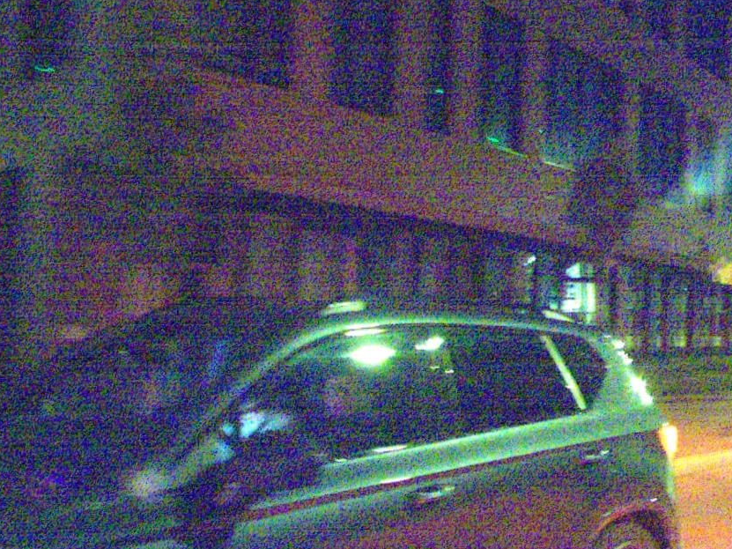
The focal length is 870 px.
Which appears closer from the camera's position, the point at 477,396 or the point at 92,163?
the point at 477,396

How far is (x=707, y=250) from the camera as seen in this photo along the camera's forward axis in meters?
27.1

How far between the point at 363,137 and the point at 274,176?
5.89ft

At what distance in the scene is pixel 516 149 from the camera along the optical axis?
1929cm

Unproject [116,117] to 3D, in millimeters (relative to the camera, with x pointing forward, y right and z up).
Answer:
(10414, -2945, 1779)

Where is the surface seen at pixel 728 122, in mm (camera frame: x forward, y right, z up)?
(28320, 11597, 4635)

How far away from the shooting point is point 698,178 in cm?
2637

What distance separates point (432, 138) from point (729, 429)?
27.4ft

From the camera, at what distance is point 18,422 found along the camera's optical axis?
3.19 meters

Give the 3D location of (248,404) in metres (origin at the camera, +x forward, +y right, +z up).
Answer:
(4.06, -0.55, -0.58)

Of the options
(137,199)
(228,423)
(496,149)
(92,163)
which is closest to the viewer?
(228,423)

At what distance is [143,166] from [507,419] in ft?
24.7

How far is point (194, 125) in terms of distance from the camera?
1055cm

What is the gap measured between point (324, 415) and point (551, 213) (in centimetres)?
1715

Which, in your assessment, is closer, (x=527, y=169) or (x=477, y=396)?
(x=477, y=396)

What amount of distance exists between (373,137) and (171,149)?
19.9 feet

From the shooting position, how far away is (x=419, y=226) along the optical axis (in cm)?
1981

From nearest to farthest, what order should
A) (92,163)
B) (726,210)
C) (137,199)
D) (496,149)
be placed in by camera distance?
(137,199) → (92,163) → (496,149) → (726,210)

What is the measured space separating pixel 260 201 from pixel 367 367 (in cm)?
1365

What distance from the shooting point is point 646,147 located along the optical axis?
2421cm

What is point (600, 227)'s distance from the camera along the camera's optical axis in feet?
57.0

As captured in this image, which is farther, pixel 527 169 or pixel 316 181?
pixel 527 169

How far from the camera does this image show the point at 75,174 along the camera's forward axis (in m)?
14.1
